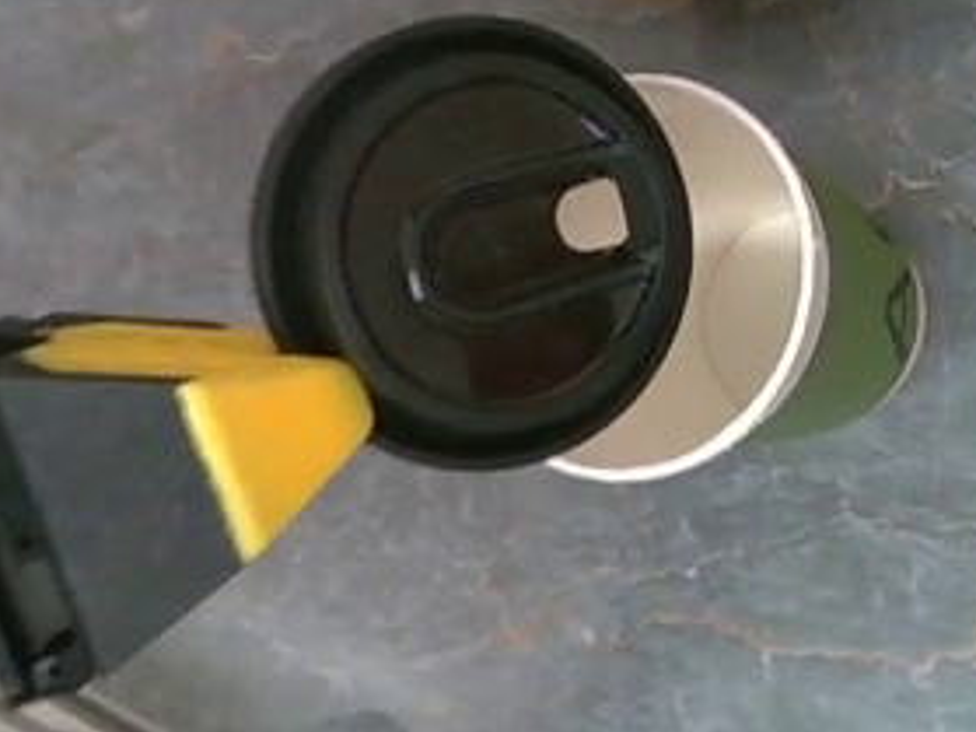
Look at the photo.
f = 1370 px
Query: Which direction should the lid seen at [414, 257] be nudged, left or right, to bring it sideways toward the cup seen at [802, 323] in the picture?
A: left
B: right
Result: B
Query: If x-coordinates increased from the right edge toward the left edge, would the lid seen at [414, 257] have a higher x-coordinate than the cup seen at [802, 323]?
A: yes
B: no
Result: A
